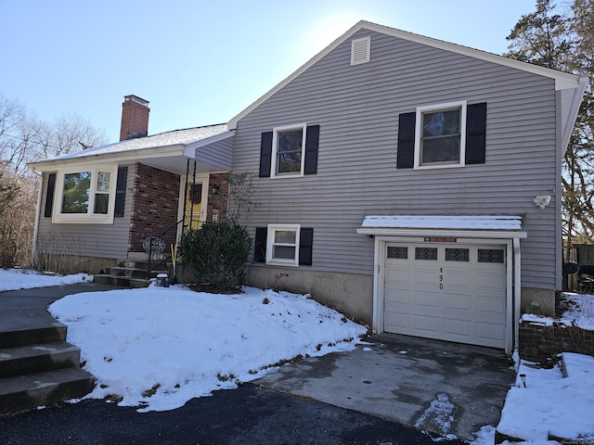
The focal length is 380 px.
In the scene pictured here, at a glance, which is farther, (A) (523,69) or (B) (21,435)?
(A) (523,69)

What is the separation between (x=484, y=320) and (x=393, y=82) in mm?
5547

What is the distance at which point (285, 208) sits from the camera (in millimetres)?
9922

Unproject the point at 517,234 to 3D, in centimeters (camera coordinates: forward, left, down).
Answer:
(681, -391, 21)

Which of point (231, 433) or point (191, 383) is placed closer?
point (231, 433)

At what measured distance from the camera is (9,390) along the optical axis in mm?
3541

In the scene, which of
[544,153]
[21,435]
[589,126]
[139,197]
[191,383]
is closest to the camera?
[21,435]

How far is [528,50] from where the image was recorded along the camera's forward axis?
1783cm

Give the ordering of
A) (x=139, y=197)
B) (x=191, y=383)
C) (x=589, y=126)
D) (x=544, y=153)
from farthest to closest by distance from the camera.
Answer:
(x=589, y=126) → (x=139, y=197) → (x=544, y=153) → (x=191, y=383)

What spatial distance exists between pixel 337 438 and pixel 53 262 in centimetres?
1103

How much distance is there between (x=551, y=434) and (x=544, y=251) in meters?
5.05

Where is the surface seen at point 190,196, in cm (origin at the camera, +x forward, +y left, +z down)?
(1165, 322, -80)

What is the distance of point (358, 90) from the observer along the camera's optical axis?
9.34 meters

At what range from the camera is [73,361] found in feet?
14.1

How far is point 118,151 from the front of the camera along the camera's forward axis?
1015 cm

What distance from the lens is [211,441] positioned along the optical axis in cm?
324

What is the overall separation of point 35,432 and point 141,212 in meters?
7.93

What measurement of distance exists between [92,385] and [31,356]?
693 millimetres

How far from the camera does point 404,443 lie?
11.0 feet

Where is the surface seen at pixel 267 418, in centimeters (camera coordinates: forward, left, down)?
(377, 29, 192)

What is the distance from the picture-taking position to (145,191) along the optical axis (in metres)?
10.7

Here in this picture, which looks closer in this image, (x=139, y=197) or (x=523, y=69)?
(x=523, y=69)

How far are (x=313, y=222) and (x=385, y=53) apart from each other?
14.4 ft
